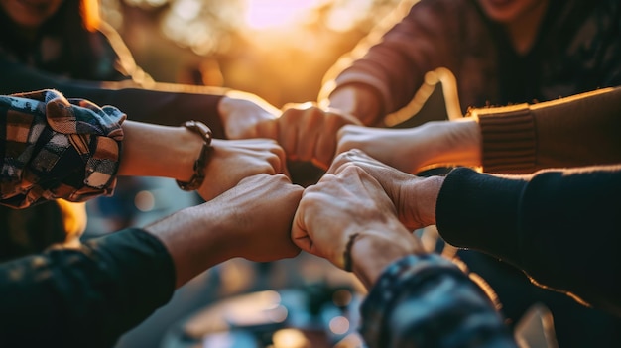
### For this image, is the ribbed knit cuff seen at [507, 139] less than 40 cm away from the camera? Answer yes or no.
No.

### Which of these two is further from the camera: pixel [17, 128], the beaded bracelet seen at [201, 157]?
The beaded bracelet seen at [201, 157].

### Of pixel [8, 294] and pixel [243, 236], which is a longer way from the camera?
Pixel [243, 236].

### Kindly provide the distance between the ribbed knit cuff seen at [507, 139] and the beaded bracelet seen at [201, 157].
32.6 cm.

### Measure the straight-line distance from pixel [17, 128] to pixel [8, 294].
17.6 cm.

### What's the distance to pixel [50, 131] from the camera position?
47.3 cm.

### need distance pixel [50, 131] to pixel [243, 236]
19.6 cm.

